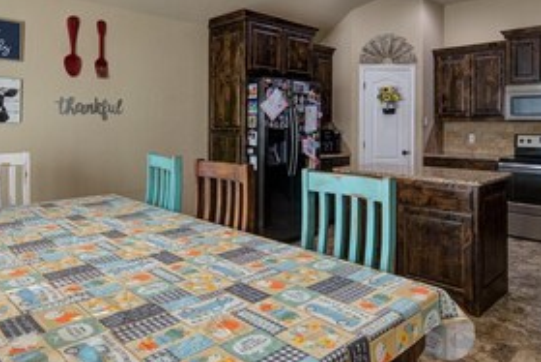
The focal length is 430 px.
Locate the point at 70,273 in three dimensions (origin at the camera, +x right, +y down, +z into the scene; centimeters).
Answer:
(-61, 27, 143)

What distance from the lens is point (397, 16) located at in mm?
5263

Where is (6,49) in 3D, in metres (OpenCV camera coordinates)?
(-2.03, -1.05, 3.34)

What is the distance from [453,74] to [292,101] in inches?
86.6

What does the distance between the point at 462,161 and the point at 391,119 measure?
1.03 metres

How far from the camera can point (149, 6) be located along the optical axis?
158 inches

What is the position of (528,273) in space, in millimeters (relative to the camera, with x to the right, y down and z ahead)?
(2164, 732, 3631)

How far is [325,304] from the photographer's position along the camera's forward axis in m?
1.15

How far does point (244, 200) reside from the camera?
2.17 m

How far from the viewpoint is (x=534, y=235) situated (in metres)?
4.50

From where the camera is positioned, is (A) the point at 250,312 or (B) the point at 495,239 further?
(B) the point at 495,239

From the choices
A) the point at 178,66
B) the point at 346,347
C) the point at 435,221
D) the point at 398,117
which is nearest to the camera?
the point at 346,347

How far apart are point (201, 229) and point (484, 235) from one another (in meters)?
1.94

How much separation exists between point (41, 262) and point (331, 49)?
4.75 meters

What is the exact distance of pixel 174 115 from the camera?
14.6 ft

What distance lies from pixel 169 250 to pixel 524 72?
464 centimetres

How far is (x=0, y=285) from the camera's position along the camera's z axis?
133cm

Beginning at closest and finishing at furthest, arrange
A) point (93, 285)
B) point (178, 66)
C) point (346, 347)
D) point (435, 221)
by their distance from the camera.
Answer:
point (346, 347), point (93, 285), point (435, 221), point (178, 66)

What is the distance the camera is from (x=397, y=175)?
3.10 metres

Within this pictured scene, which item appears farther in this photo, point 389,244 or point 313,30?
point 313,30

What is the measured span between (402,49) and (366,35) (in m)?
0.52

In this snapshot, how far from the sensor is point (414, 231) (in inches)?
121

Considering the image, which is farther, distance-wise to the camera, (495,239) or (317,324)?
(495,239)
